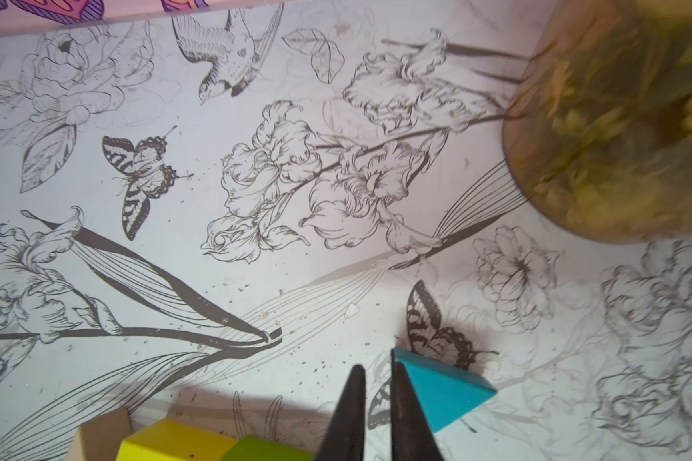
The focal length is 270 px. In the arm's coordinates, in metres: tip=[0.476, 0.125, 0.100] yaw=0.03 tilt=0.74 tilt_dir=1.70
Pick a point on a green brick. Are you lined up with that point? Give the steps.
Green brick: pixel (254, 455)
Going straight down, the gripper lands at: (392, 346)
Offset right in the picture ≈ -0.079 m
Offset up in the picture ≈ -0.055 m
Picture right, in the arm's axes = (cos(yaw), sin(yaw)) = (cos(0.03), sin(0.03)) = (1.000, 0.030)
Picture up, in the arm's axes = (-sin(yaw), cos(yaw)) = (-0.030, 1.000)
Move = offset right * picture right + offset up * picture up = -0.079 * (1.000, 0.030) + (-0.055) * (-0.030, 1.000) = (-0.077, -0.057) m
Target = tip + move = (0.476, 0.125) + (-0.077, -0.057) = (0.399, 0.068) m
Length of the move = sqrt((-0.077)^2 + (-0.057)^2) = 0.096 m
Lined up (within 0.02 m)? 0.096 >= 0.02, so no
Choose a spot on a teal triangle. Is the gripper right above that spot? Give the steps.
Teal triangle: pixel (452, 392)
Going straight down, the gripper lands at: (392, 346)
Offset right in the picture ≈ 0.034 m
Offset up in the picture ≈ -0.019 m
Picture right, in the arm's axes = (cos(yaw), sin(yaw)) = (cos(0.03), sin(0.03)) = (1.000, 0.030)
Picture up, in the arm's axes = (-sin(yaw), cos(yaw)) = (-0.030, 1.000)
Move = offset right * picture right + offset up * picture up = 0.034 * (1.000, 0.030) + (-0.019) * (-0.030, 1.000) = (0.035, -0.018) m
Target = tip + move = (0.476, 0.125) + (0.035, -0.018) = (0.511, 0.107) m
Length of the move = sqrt(0.035^2 + (-0.018)^2) = 0.039 m
Lined up (within 0.02 m)? 0.039 >= 0.02, so no
